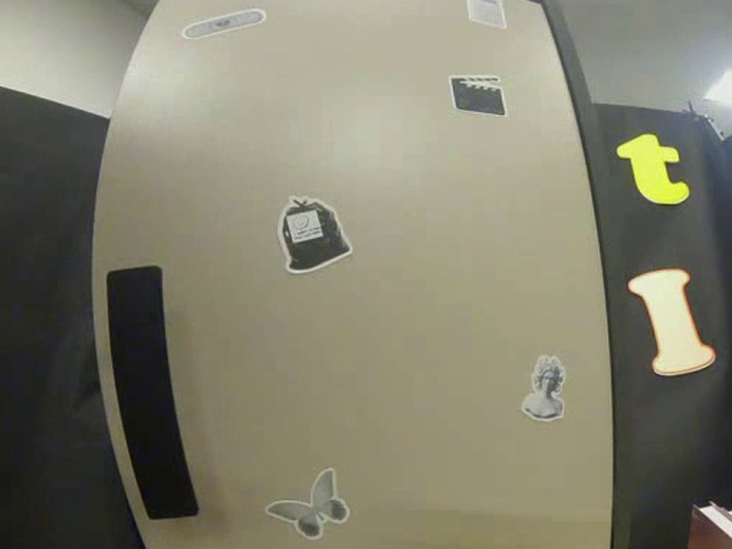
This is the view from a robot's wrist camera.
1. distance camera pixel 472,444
25.5 cm
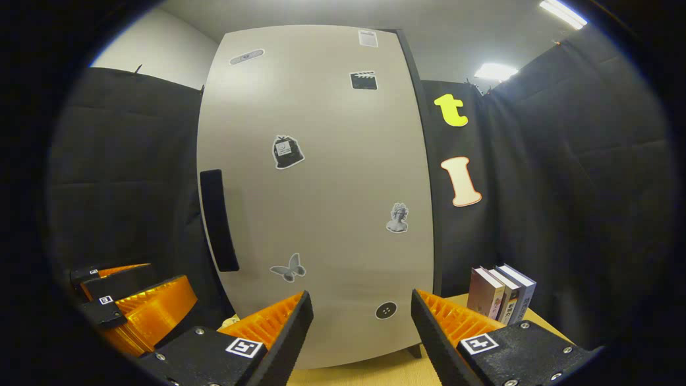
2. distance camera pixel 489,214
85.4 cm
